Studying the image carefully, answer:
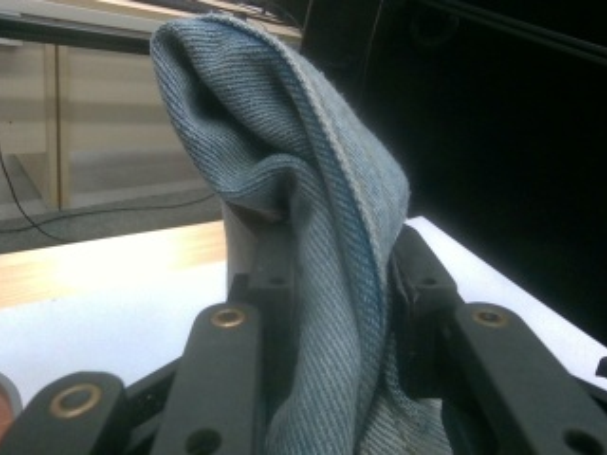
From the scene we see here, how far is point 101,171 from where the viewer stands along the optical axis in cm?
162.8

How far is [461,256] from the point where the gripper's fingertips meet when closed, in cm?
61.3

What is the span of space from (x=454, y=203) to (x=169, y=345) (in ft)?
3.92

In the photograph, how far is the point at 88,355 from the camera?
33.7 centimetres

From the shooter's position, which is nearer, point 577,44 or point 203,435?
point 203,435

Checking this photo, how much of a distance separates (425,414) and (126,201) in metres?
1.71

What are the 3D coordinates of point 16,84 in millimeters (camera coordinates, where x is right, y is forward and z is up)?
(-825, 1157, 411)

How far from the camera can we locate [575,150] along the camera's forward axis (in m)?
1.10

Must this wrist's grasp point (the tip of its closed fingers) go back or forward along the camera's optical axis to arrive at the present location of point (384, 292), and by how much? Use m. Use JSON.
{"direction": "back", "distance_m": 0.031}

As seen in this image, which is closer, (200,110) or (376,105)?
(200,110)

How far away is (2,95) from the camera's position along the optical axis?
3.757 feet

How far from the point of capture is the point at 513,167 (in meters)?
1.22

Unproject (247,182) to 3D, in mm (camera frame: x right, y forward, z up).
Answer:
(-13, 94, 10)

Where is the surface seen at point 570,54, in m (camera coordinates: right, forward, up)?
(0.699, 1.085, 0.456)

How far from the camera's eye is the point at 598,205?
107.1cm

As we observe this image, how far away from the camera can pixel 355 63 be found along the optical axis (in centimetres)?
147.8

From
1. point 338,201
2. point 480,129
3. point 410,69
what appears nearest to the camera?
point 338,201

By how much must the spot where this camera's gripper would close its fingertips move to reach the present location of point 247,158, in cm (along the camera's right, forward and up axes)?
(-2.1, -1.7, 2.4)

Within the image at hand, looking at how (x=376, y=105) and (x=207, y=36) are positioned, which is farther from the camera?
(x=376, y=105)

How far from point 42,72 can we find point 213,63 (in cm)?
141.1

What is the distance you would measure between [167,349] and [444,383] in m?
0.34

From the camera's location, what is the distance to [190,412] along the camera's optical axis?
2.07 inches

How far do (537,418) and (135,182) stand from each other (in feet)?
6.10

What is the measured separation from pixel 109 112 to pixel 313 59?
0.74 m

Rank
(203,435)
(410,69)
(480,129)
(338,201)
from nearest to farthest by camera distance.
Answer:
(203,435), (338,201), (480,129), (410,69)

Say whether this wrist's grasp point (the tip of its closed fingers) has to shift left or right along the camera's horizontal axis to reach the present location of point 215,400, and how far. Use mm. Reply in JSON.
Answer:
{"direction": "left", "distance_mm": 19}

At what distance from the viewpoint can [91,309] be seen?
1.234 ft
